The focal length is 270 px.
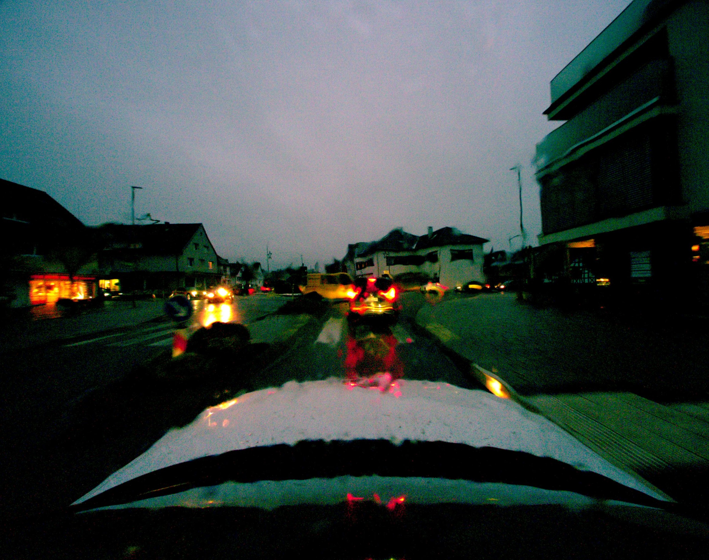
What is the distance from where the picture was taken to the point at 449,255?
4218 cm

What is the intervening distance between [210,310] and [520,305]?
1387 cm

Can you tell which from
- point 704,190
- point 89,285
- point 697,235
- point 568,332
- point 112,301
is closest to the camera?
point 568,332

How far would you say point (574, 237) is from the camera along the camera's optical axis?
11082 millimetres

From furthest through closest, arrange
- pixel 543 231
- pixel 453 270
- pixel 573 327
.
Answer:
pixel 453 270 → pixel 543 231 → pixel 573 327

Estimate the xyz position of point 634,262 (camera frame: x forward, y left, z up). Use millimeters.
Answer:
(9313, -9657, 548)

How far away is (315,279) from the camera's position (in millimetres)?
17903

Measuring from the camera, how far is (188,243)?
143 feet

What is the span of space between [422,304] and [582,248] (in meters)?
8.14

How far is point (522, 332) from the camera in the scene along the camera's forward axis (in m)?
6.54

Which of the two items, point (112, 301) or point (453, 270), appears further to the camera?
point (453, 270)

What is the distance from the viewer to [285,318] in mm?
10532

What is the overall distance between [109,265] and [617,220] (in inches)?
2275

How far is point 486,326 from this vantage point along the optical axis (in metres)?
7.71

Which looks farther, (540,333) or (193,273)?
(193,273)

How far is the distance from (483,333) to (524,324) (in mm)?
1646

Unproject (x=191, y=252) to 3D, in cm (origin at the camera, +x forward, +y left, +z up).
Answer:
(4404, 2789, 421)

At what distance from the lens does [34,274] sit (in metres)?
21.9

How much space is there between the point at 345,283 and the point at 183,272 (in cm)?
3464

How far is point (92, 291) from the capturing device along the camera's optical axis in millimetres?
28209

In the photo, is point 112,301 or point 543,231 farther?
point 112,301

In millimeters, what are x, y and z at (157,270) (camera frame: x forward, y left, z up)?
(41554, 31646, 1322)

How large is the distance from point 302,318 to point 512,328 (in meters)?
7.18
